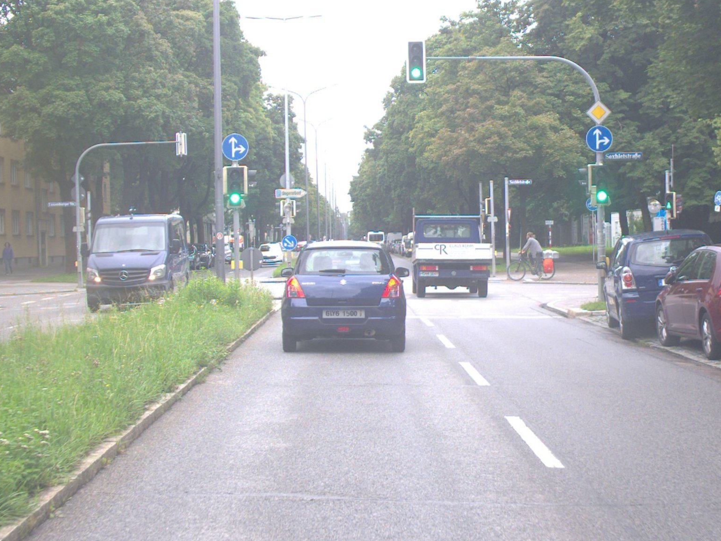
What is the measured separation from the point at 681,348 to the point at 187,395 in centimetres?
1014

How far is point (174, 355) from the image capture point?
15.3 meters

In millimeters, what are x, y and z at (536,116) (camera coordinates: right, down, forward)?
(7605, -6614, 69453)

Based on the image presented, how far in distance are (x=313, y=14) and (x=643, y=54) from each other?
60.0 ft

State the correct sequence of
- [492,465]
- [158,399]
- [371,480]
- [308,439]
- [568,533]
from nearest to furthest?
[568,533] < [371,480] < [492,465] < [308,439] < [158,399]

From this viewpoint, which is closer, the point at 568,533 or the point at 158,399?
the point at 568,533

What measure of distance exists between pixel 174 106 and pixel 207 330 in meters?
49.8

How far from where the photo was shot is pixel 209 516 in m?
8.77

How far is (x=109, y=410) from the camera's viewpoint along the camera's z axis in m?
11.5

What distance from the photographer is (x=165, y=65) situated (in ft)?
229

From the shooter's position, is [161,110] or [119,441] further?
[161,110]

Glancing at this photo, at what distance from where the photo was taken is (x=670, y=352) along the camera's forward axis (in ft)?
72.0

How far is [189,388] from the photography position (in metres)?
15.1

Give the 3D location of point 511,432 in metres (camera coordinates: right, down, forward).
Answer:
(1.20, 1.28, 12.75)

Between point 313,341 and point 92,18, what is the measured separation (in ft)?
163

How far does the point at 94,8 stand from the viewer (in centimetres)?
7311

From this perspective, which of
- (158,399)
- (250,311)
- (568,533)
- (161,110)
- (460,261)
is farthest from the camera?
(161,110)

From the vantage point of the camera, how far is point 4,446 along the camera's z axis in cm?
857

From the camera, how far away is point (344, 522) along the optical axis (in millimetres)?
8671

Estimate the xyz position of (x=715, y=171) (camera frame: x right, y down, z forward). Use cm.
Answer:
(1596, -443, 7204)

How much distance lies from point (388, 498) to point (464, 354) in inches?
457

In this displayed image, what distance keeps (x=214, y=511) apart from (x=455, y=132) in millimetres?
61910
